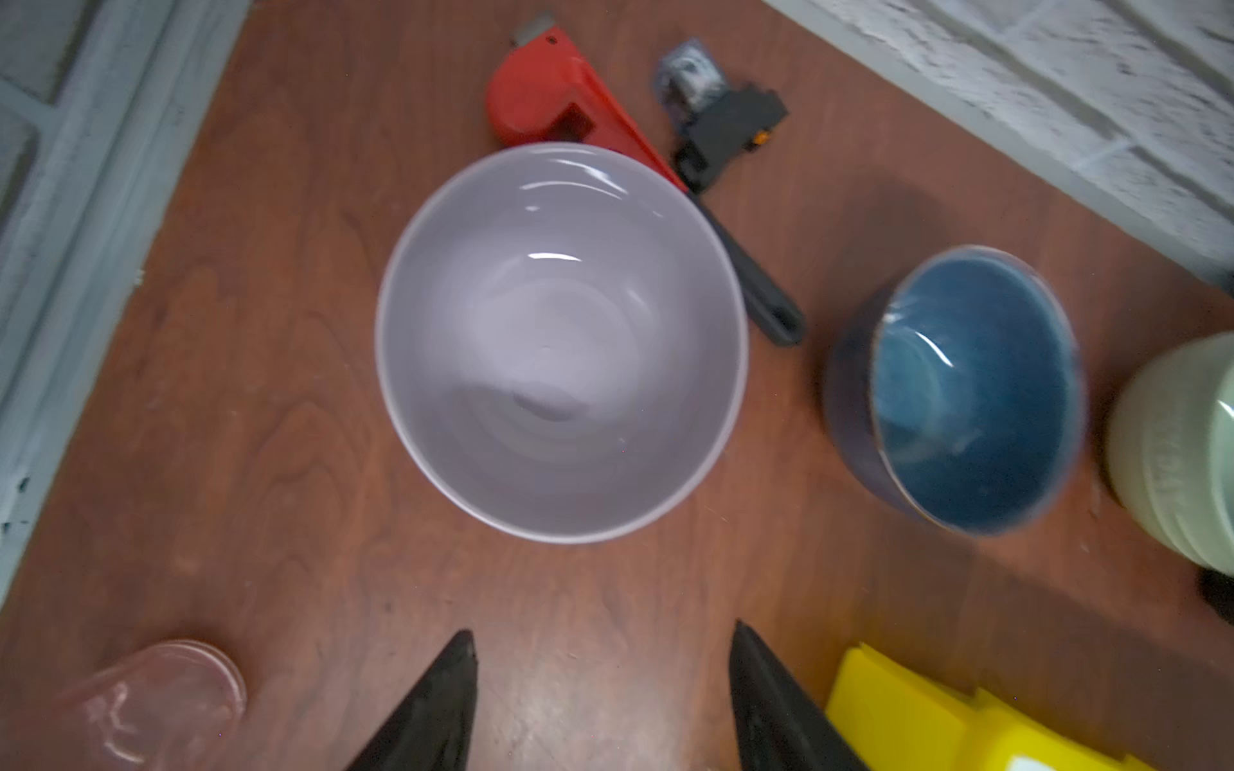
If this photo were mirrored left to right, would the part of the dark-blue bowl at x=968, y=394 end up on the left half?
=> yes
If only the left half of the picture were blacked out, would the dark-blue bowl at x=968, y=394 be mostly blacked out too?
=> no
